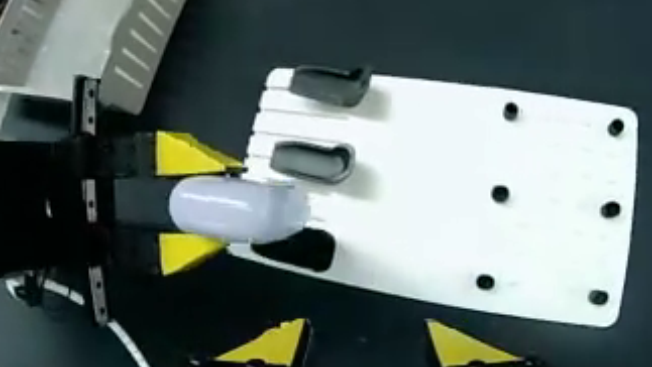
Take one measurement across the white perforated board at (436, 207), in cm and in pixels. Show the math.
Actual size ≈ 15.6 cm
Edge pixels: (422, 299), (455, 86)
Apparent size = sqrt((455 - 422)^2 + (299 - 86)^2) = 216 px
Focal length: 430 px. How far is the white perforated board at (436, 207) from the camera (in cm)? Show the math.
Depth = focal length * actual size / apparent size = 430 * 15.6 / 216 = 31.1 cm
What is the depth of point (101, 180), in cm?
19.1
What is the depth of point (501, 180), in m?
0.285
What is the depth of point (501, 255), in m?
0.273
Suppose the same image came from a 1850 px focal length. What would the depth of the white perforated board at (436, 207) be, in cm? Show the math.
Depth = focal length * actual size / apparent size = 1850 * 15.6 / 216 = 133.6 cm
